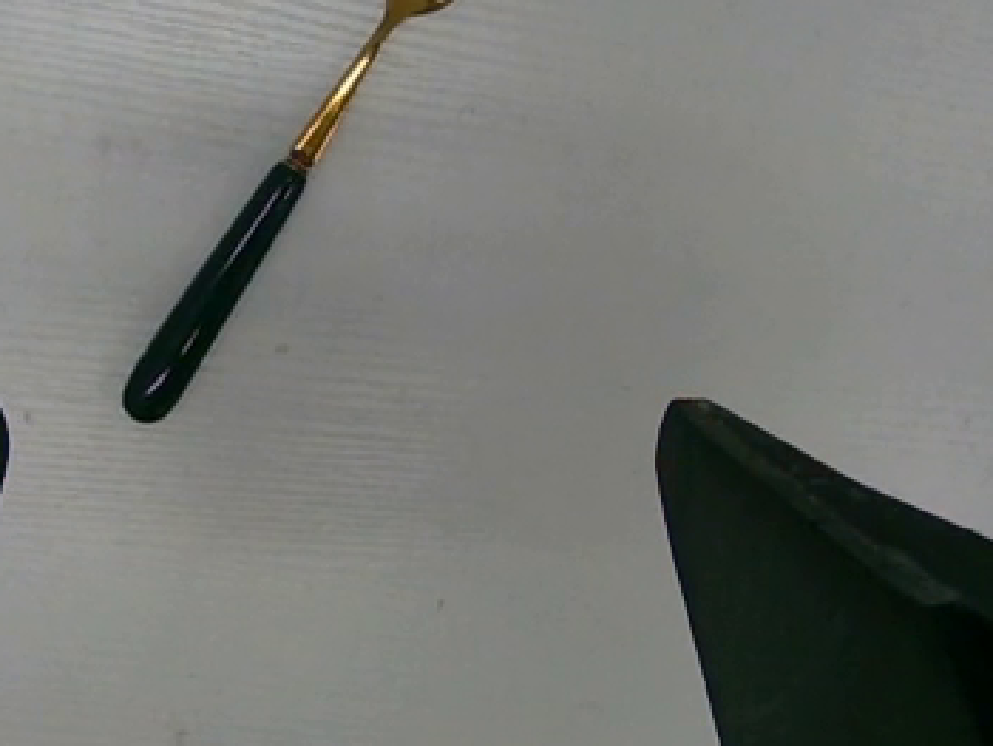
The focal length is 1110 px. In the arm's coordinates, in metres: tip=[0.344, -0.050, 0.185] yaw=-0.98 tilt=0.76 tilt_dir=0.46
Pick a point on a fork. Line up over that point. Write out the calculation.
Fork: pixel (319, 131)
Going straight down, the gripper lands at: (281, 273)
Error right in the image ≈ 0.011 m
Error up in the image ≈ 0.040 m
Image right, in the arm's axes = (cos(yaw), sin(yaw)) = (cos(-0.98), sin(-0.98)) = (0.557, -0.830)
Image up, in the arm's axes = (-sin(yaw), cos(yaw)) = (0.830, 0.557)
Move = error right · image right + error up · image up = 0.011 · (0.557, -0.830) + 0.040 · (0.830, 0.557) = (0.039, 0.013) m
New position = tip + move = (0.344, -0.050) + (0.039, 0.013) = (0.383, -0.037) m
Length of the move = √(0.039² + 0.013²) = 0.041 m
Lined up to begin with (within 0.02 m)? 0.041 ≥ 0.02, so no
